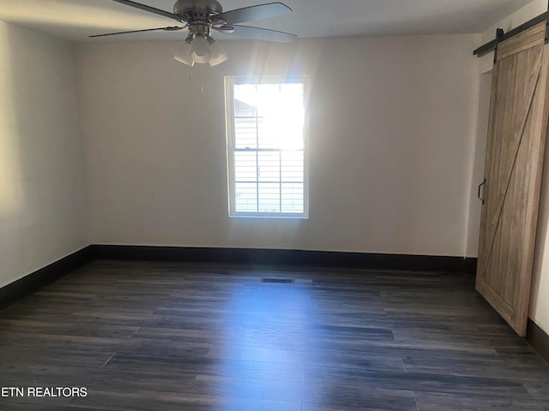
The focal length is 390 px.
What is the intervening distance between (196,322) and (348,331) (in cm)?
122

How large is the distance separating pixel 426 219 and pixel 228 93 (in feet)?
8.51

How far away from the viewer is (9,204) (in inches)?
140

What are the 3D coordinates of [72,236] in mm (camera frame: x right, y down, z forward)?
(-2299, 356, 4473)

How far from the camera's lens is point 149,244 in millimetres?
4734

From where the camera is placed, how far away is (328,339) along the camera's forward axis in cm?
291

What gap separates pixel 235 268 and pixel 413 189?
214cm

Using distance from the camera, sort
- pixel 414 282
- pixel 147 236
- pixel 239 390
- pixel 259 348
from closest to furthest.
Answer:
pixel 239 390 → pixel 259 348 → pixel 414 282 → pixel 147 236

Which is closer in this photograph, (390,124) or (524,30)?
(524,30)

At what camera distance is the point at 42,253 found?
3.98 metres

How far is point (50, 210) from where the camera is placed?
4094mm

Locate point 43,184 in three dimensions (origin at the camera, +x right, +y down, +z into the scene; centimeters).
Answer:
(-234, -21, 398)

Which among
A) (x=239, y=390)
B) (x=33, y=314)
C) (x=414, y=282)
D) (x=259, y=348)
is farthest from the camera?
(x=414, y=282)

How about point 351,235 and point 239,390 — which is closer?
point 239,390

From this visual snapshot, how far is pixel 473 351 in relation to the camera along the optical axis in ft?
9.00

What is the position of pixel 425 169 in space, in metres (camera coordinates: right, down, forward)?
(1.61, -0.38, 4.18)

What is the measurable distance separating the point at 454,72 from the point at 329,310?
269cm

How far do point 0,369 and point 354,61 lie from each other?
4001mm

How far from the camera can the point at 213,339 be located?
2.92 m

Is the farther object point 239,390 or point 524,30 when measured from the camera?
point 524,30

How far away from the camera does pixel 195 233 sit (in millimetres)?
4652

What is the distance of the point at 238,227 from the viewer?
4594mm

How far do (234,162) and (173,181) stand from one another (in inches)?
29.2
